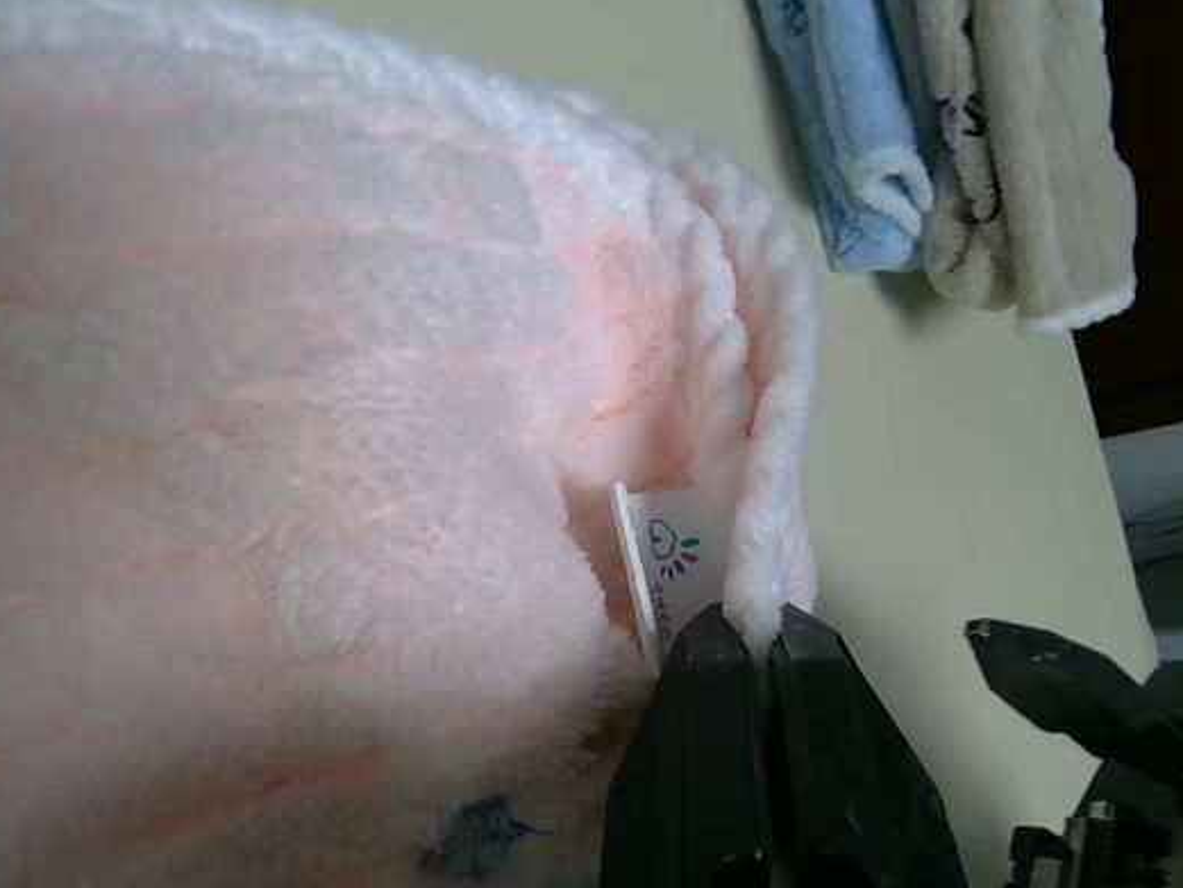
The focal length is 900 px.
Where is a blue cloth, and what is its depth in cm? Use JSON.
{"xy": [827, 28], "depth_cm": 29.1}
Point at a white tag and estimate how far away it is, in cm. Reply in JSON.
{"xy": [675, 539], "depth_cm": 17.0}
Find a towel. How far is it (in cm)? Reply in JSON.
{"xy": [323, 316], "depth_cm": 15.6}
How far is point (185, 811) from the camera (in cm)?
13.6
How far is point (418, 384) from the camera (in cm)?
16.2
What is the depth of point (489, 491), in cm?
16.4
